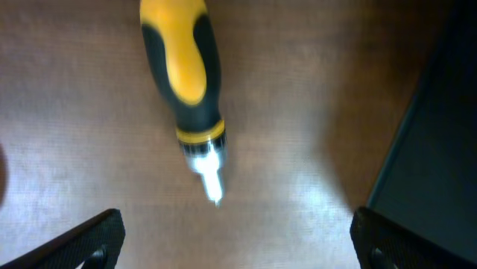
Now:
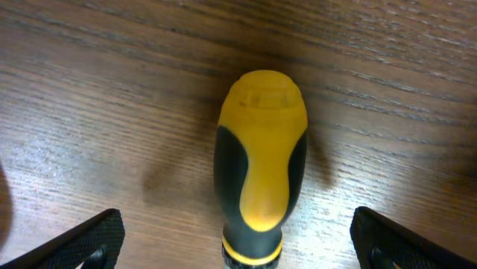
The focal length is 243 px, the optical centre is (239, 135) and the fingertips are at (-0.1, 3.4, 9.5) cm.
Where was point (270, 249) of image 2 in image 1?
[211, 122]
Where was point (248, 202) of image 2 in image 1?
[173, 75]
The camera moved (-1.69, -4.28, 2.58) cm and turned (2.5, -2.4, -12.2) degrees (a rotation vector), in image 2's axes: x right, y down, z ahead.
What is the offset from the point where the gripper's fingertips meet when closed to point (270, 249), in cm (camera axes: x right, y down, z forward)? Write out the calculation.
Match in image 1: (211, 122)
Lens distortion: small
Corrected for the turn = (211, 122) rotated by (-2.5, 2.4, 12.2) degrees = (223, 128)
Disparity in y = 128 − 249 = -121 px
Pixels from centre = 128 − 135 = -7 px
Depth = (focal length × move down − pixels from centre × move ahead) / disparity = (243 × (-4.28) − (-7) × 2.58) / (-121) = (-1040.04 − (-18.06)) / (-121) = -1021.98 / (-121) = 8.4 cm
Right of the camera = (x − centre x) × depth / focal length = (270 − 239) × 8.4 / 243 = 1.1 cm
Down from the camera = (y − centre y) × depth / focal length = (249 − 135) × 8.4 / 243 = 3.9 cm
From the fingertips = (right, down, depth) − fingertips = (1.1, 3.9, 8.4) − (-0.1, 3.4, 9.5) = (1.2, 0.5, -1.1) cm
Between the fingers? yes
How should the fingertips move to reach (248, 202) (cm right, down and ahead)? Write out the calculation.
Match in image 1: (173, 75)
Lens distortion: small
Corrected for the turn = (173, 75) rotated by (-2.5, 2.4, 12.2) degrees = (197, 75)
Disparity in y = 75 − 202 = -127 px
Pixels from centre = 75 − 135 = -60 px
Depth = (focal length × move down − pixels from centre × move ahead) / disparity = (243 × (-4.28) − (-60) × 2.58) / (-127) = (-1040.04 − (-154.8)) / (-127) = -885.24 / (-127) = 7.0 cm
Right of the camera = (x − centre x) × depth / focal length = (248 − 239) × 7.0 / 243 = 0.3 cm
Down from the camera = (y − centre y) × depth / focal length = (202 − 135) × 7.0 / 243 = 1.9 cm
From the fingertips = (right, down, depth) − fingertips = (0.3, 1.9, 7.0) − (-0.1, 3.4, 9.5) = (0.4, -1.5, -2.5) cm
Between the fingers? no
